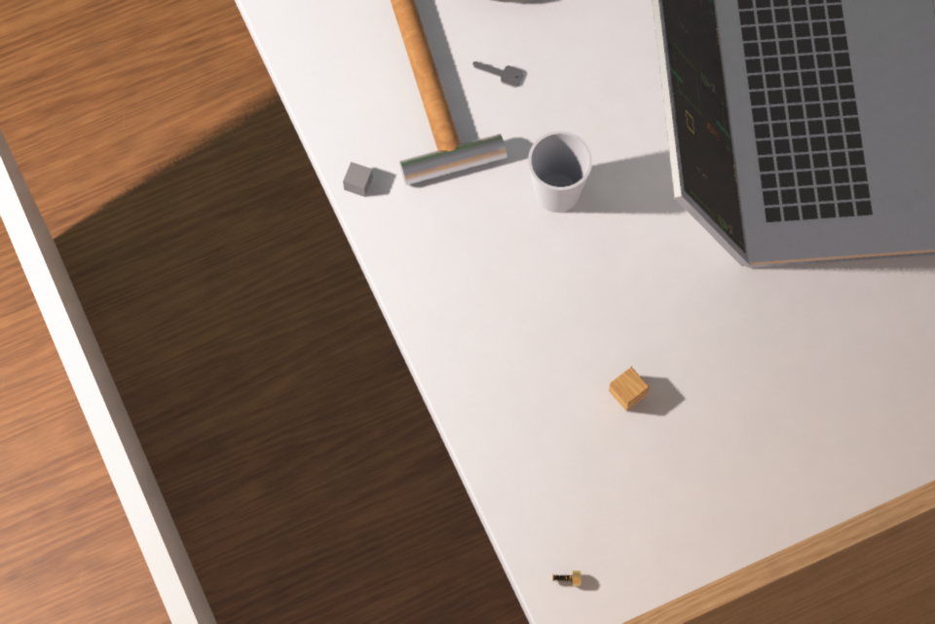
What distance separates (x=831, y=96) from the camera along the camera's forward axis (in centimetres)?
238.8

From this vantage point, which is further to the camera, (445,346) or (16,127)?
(16,127)

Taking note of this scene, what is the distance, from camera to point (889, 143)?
237.0 centimetres

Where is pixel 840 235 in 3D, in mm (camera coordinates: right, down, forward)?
(385, -79, 2336)

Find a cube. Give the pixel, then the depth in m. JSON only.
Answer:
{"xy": [357, 178], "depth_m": 2.345}

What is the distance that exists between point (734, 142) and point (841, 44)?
165mm

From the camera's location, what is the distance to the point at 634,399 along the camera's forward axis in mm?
2263

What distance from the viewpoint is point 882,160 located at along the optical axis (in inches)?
93.07

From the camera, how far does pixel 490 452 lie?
227.0cm

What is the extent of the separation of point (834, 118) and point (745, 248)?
0.179 metres

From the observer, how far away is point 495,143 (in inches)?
92.74

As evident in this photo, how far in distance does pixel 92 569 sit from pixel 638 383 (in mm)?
909

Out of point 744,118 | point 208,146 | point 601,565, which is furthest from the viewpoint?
point 208,146

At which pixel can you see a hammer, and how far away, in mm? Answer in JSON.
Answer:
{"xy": [437, 110], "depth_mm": 2370}

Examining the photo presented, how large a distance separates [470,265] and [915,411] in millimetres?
476

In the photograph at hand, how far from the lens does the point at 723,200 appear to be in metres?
2.277

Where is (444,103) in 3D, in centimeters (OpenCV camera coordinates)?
(-2.4, -21.9, 237.6)

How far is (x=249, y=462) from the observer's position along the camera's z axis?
289.9 cm

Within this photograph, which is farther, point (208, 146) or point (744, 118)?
point (208, 146)
